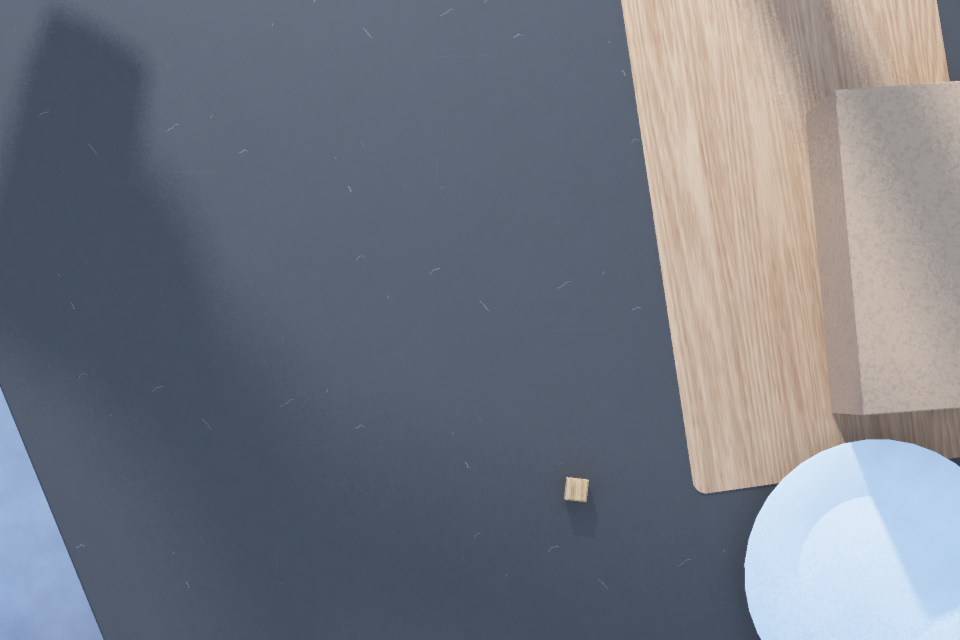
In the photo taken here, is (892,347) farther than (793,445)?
No

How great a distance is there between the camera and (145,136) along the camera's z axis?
110.2 centimetres

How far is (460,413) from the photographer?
1091 millimetres

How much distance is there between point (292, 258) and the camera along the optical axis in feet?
3.599

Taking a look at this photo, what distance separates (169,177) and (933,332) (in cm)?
62.8

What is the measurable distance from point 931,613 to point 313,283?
579 millimetres

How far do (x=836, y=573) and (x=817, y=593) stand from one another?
23 mm

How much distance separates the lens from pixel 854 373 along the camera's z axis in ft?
3.331

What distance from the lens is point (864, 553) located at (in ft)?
3.546

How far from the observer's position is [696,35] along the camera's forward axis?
3.628 feet

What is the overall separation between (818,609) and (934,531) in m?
0.116

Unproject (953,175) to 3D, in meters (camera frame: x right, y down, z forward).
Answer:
(0.364, -0.111, 1.007)

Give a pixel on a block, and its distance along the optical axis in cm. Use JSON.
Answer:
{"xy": [576, 489], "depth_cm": 107.1}

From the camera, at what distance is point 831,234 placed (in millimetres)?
1050

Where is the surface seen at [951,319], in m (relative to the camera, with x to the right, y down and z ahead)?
(0.360, 0.000, 1.002)

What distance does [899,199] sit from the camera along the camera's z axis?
3.301ft

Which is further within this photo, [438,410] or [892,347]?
[438,410]
